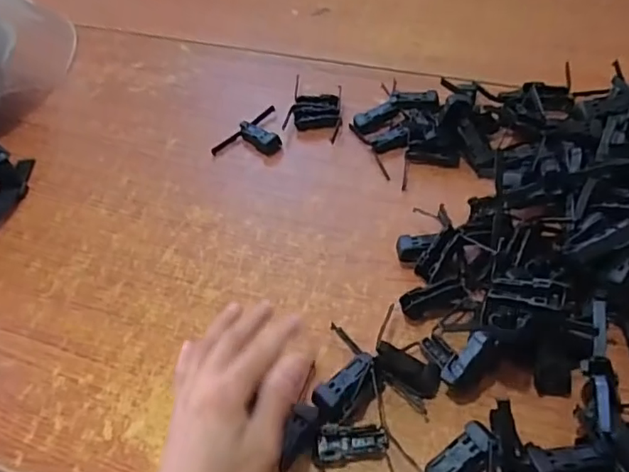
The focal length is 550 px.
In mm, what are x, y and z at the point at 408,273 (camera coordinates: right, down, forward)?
(75, 30, 439)

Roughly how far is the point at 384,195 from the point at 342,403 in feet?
0.67

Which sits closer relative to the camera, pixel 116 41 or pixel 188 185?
pixel 188 185

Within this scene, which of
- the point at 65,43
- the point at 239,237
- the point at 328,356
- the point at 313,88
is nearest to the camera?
the point at 328,356

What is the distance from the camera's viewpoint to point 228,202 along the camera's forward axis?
0.51m

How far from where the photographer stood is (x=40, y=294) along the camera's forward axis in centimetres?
45.7

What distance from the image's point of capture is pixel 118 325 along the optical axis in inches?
17.02

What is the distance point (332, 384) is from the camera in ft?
1.20

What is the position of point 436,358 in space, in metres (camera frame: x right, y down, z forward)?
(0.084, 0.084, 0.378)

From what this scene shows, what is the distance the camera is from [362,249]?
459 mm

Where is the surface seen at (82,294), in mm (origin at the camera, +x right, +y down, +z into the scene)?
(-191, 48, 454)

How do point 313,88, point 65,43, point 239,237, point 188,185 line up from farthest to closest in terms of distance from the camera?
1. point 65,43
2. point 313,88
3. point 188,185
4. point 239,237

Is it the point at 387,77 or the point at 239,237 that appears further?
the point at 387,77

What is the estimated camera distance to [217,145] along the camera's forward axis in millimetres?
553

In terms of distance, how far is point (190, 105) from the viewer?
598 mm

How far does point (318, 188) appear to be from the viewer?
0.51m

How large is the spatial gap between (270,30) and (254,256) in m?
0.35

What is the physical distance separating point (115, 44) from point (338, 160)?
357mm

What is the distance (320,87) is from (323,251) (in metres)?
0.22

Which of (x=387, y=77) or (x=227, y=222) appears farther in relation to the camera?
(x=387, y=77)

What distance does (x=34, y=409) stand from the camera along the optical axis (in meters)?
0.39

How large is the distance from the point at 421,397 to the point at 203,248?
0.725 feet

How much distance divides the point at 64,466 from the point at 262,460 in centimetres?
15.8
